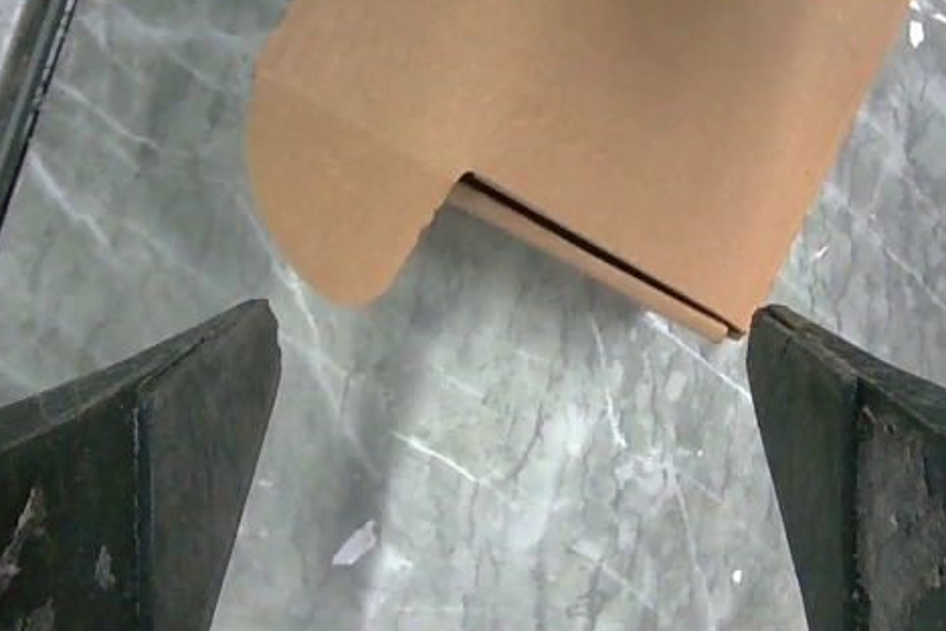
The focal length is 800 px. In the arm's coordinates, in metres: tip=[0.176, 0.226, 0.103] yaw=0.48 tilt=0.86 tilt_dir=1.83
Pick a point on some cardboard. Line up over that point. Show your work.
Cardboard: pixel (597, 23)
Where the gripper would land: (453, 263)
Error right in the image ≈ 0.024 m
Error up in the image ≈ 0.061 m
Image right, in the arm's axes = (cos(yaw), sin(yaw)) = (cos(0.48), sin(0.48)) = (0.887, 0.462)
Image up, in the arm's axes = (-sin(yaw), cos(yaw)) = (-0.462, 0.887)
Move = error right × image right + error up × image up = 0.024 × (0.887, 0.462) + 0.061 × (-0.462, 0.887) = (-0.007, 0.065) m
New position = tip + move = (0.176, 0.226) + (-0.007, 0.065) = (0.169, 0.291) m
Length of the move = √((-0.007)² + 0.065²) = 0.065 m
Lined up before the move (within 0.02 m)? 0.065 ≥ 0.02, so no
